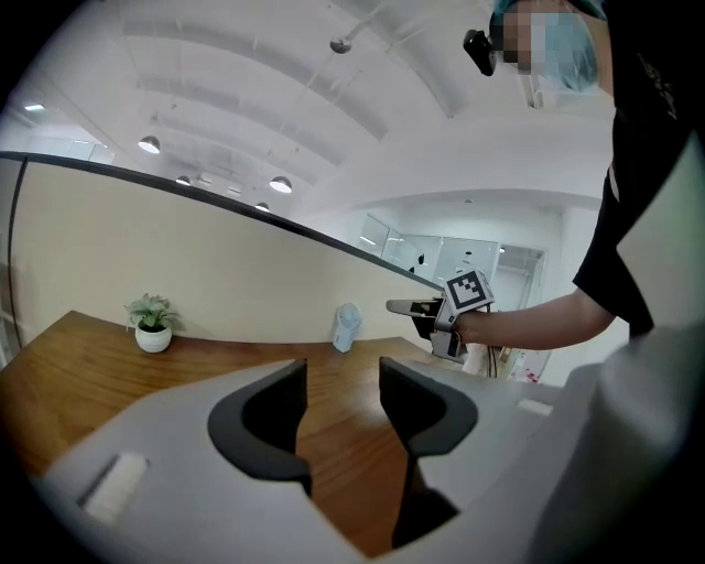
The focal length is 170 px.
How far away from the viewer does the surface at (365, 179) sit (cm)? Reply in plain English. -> Relative to the camera, the surface at (365, 179) sits at a depth of 292.9 cm.
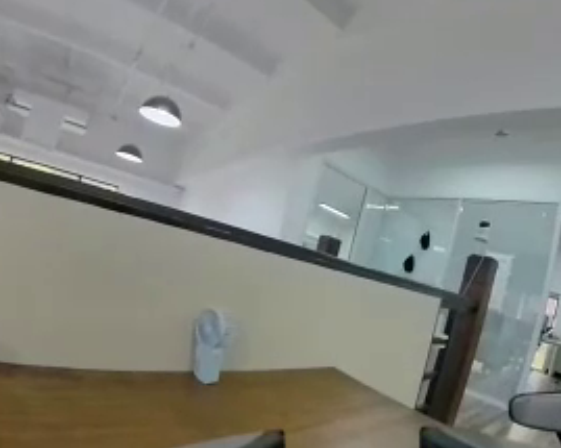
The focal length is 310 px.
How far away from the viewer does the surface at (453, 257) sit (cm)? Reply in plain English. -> Relative to the camera, the surface at (453, 257) sits at a depth of 349.3 cm.
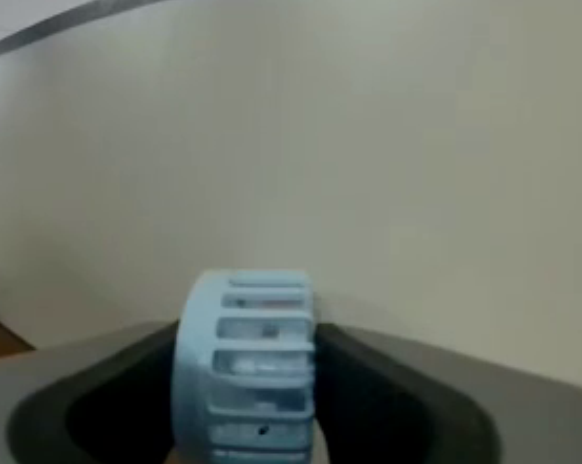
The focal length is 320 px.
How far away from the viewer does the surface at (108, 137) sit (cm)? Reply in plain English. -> Relative to the camera, the surface at (108, 137) sits at a depth of 13.9 cm.
